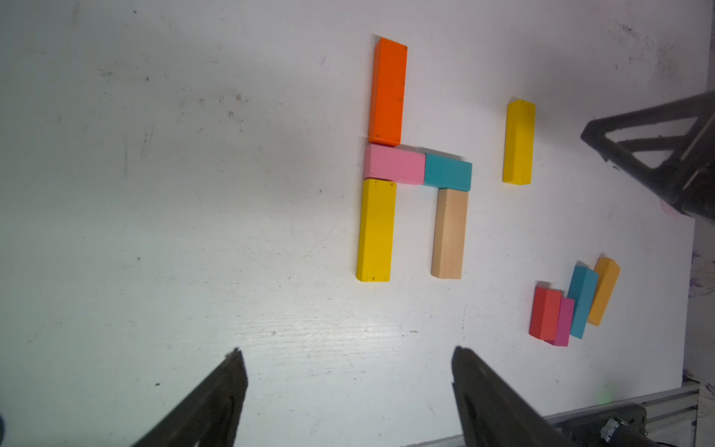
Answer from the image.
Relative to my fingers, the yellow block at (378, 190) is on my right.
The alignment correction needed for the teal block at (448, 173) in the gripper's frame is 9.6 cm to the right and 1.3 cm up.
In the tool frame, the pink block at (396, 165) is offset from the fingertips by 3.9 cm to the right, 2.5 cm up and 16.9 cm forward.
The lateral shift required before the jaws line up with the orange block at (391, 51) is 3.4 cm to the right.
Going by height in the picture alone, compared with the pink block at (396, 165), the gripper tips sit lower.
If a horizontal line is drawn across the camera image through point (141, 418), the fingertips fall above it.
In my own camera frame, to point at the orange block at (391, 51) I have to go up.
